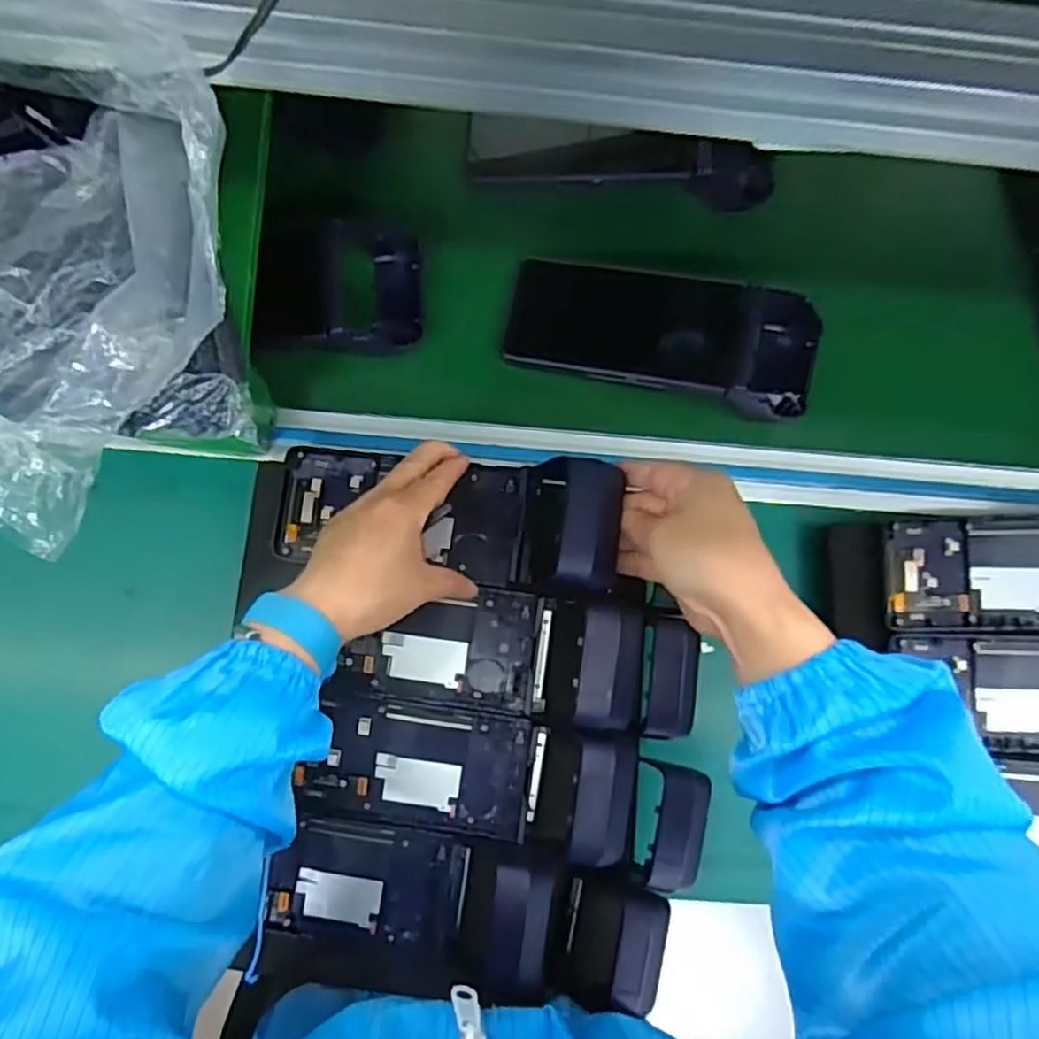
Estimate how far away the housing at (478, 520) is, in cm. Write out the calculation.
Endpoints: (281, 514), (619, 531)
True size ≈ 22.0 cm
Size in pixels = √((619 − 281)² + (531 − 514)²) = 338 px
Focal length ≈ 680 px
Depth = focal length × true size ÷ size in pixels = 680 × 22.0 ÷ 338 = 44.3 cm
